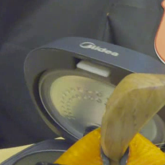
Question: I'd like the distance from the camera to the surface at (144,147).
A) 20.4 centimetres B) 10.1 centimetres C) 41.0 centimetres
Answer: B) 10.1 centimetres

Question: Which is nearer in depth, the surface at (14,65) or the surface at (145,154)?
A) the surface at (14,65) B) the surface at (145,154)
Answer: B) the surface at (145,154)

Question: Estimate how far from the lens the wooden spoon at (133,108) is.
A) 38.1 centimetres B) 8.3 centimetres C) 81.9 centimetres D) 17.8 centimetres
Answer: B) 8.3 centimetres

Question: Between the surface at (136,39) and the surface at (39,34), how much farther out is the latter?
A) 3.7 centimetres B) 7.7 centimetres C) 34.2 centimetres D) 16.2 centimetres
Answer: D) 16.2 centimetres

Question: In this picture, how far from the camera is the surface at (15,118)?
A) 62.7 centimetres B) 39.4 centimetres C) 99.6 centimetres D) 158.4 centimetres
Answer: C) 99.6 centimetres

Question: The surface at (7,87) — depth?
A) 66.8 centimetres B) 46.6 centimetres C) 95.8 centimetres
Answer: C) 95.8 centimetres

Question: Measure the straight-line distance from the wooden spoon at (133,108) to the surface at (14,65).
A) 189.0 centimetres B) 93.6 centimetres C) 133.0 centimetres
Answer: B) 93.6 centimetres

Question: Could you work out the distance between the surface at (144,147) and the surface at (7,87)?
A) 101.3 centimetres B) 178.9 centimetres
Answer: A) 101.3 centimetres

